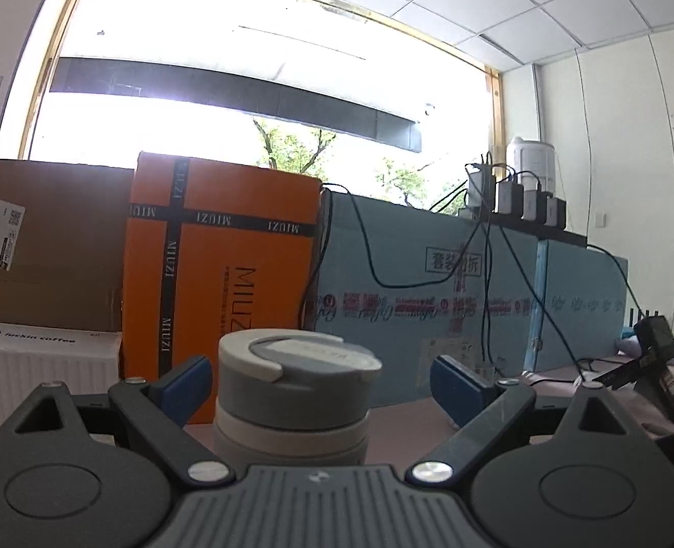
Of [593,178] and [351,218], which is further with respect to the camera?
[593,178]

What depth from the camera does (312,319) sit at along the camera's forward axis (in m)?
0.447

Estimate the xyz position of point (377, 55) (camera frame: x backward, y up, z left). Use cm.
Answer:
(-288.7, 186.1, -36.5)

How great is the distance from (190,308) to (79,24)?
3.304 m

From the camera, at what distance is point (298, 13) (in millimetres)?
2329

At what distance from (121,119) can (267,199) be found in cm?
332.8

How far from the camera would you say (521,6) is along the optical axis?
72.10 inches

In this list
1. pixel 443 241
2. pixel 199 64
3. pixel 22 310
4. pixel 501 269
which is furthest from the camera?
pixel 199 64

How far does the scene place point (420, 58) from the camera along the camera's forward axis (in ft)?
9.289

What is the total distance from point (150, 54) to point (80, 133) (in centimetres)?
96.7

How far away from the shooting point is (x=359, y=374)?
6.56 inches

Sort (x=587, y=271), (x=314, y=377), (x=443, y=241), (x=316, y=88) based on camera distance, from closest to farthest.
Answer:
1. (x=314, y=377)
2. (x=443, y=241)
3. (x=587, y=271)
4. (x=316, y=88)

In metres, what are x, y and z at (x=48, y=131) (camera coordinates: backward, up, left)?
(-2.502, 1.258, 2.542)

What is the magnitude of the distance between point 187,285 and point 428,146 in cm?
412.9

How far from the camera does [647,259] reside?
1814 mm

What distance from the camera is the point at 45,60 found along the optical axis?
55.34 inches

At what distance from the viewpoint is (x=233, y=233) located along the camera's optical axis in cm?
38.3

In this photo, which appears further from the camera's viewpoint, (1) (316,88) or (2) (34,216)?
(1) (316,88)

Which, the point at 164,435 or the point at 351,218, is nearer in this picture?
the point at 164,435

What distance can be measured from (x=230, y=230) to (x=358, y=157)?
3.752 metres

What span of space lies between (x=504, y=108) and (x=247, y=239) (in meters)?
3.216

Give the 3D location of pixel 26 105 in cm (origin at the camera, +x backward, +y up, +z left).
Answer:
(-135.7, 88.1, 160.8)

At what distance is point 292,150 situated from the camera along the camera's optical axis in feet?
11.977
